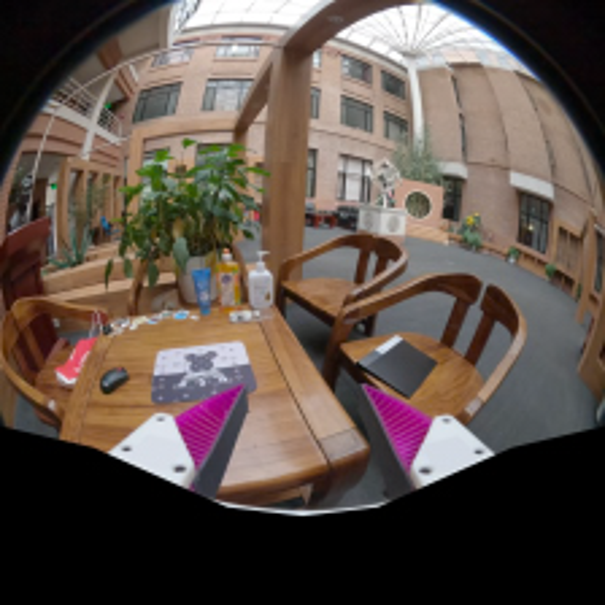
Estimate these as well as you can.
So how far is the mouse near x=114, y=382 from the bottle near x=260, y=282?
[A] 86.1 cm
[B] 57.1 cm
B
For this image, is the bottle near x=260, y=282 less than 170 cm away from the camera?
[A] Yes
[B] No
A
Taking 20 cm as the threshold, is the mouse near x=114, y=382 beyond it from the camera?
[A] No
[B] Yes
B
